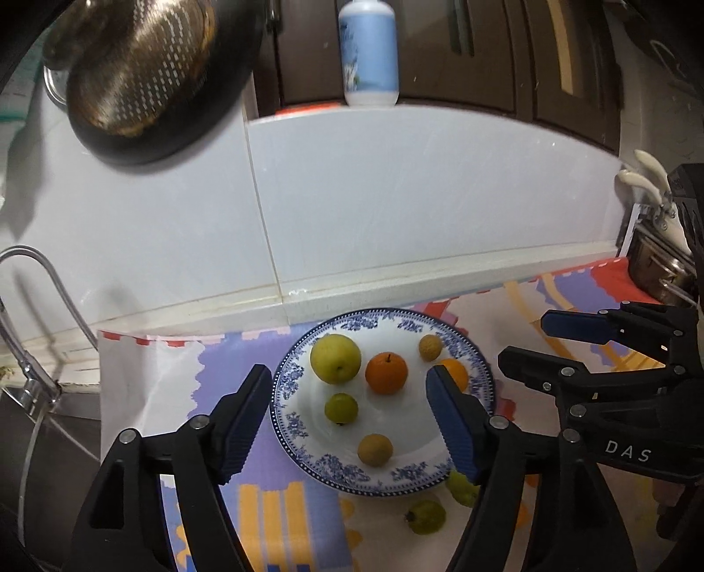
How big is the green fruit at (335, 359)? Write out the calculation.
True size ≈ 4.8 cm
Endpoints: (309, 359), (361, 359)
Size in the image = 361 - 309 = 52 px
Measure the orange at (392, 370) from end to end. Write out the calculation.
True size ≈ 3.9 cm
Endpoints: (367, 383), (406, 364)
Size in the image = √((406 - 367)² + (383 - 364)²) = 43 px
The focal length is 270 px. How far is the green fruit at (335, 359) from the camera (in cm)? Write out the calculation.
Depth = focal length · true size / size in the image = 270 · 4.8 / 52 = 24.9 cm
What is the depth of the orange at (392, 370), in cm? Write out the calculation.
Depth = focal length · true size / size in the image = 270 · 3.9 / 43 = 24.5 cm
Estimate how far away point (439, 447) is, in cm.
19.4
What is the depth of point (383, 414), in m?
0.233
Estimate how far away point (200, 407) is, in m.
0.246
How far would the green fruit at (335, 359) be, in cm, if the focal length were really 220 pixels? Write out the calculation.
Depth = focal length · true size / size in the image = 220 · 4.8 / 52 = 20.3 cm
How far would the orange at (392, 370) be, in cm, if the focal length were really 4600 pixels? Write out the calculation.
Depth = focal length · true size / size in the image = 4600 · 3.9 / 43 = 417.2 cm
